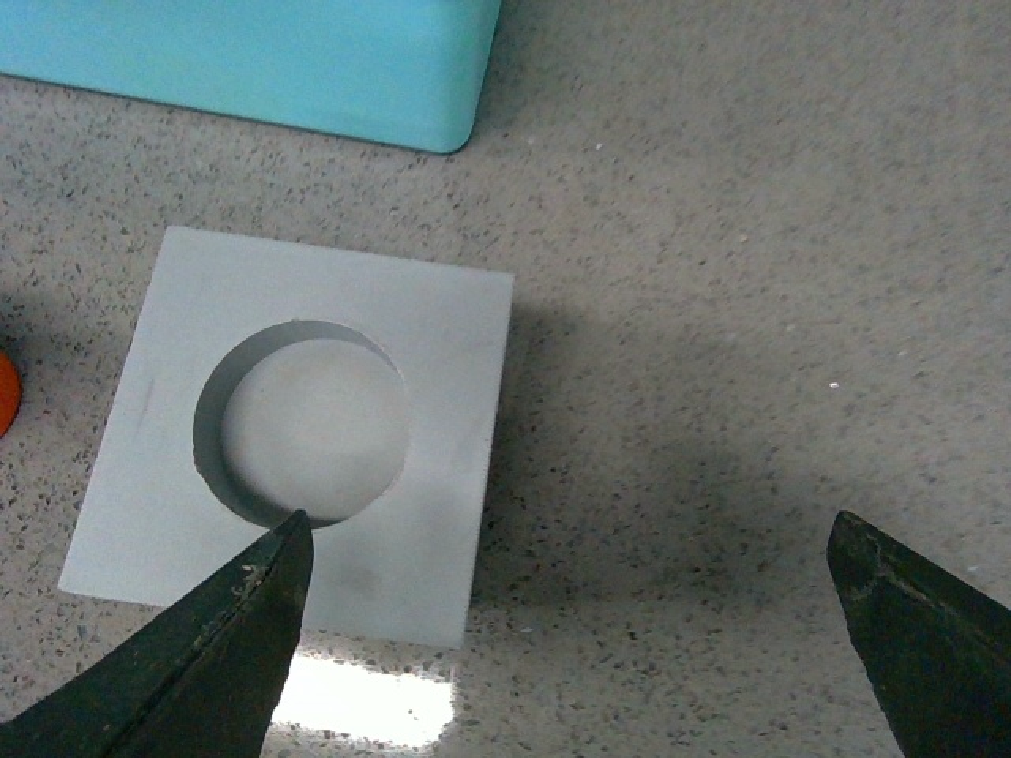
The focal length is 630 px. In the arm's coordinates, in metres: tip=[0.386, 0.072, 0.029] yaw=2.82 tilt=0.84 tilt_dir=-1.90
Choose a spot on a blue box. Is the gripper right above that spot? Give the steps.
Blue box: at (367, 70)
Going straight down, the gripper lands at: (521, 562)
Gap right in the image ≈ -0.055 m
Gap up in the image ≈ 0.150 m
Image right, in the arm's axes = (cos(yaw), sin(yaw)) = (cos(2.82), sin(2.82)) = (-0.949, 0.316)
Image up, in the arm's axes = (-sin(yaw), cos(yaw)) = (-0.316, -0.949)
Move = gap right * image right + gap up * image up = -0.055 * (-0.949, 0.316) + 0.150 * (-0.316, -0.949) = (0.005, -0.160) m
Target = tip + move = (0.386, 0.072) + (0.005, -0.160) = (0.391, -0.088) m
Length of the move = sqrt(0.005^2 + (-0.160)^2) = 0.160 m
Lined up (within 0.02 m)? 0.160 >= 0.02, so no
